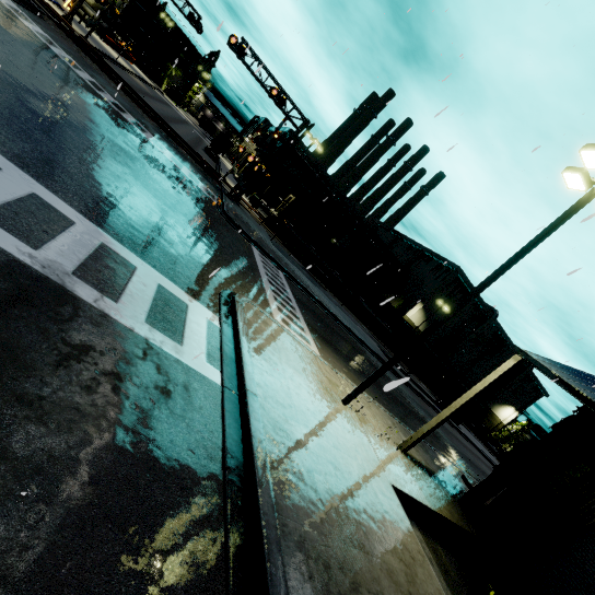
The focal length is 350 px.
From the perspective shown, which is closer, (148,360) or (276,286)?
(148,360)

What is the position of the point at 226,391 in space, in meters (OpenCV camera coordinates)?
(-1.38, 1.82, 6.70)

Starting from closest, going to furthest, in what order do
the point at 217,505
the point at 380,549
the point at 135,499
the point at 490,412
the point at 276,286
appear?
the point at 135,499 → the point at 217,505 → the point at 380,549 → the point at 276,286 → the point at 490,412

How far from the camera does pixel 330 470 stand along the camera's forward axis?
7094mm

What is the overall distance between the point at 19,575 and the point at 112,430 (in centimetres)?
168

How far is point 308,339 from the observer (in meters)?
15.5

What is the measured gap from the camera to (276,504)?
4.97 metres

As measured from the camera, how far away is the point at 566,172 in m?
10.6

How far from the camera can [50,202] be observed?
7059 millimetres

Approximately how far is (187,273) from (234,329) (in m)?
2.24

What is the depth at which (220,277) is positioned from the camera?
12.1 m

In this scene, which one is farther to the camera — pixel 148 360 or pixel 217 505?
pixel 148 360

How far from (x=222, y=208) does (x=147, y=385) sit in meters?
19.7

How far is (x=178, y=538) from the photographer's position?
3.72 metres

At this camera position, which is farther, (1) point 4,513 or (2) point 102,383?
(2) point 102,383

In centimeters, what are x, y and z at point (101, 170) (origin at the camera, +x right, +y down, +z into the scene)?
(-594, -382, 1082)

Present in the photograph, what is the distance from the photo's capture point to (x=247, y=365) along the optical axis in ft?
25.4

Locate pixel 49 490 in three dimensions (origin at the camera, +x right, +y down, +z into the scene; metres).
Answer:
(-2.28, 1.78, 3.13)

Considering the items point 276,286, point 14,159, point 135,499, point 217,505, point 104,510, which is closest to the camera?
point 104,510

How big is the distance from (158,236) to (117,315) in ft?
16.3

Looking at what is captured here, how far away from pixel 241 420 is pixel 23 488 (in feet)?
11.9

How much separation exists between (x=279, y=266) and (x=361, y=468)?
16878 mm

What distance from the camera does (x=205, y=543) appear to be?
3.93 meters
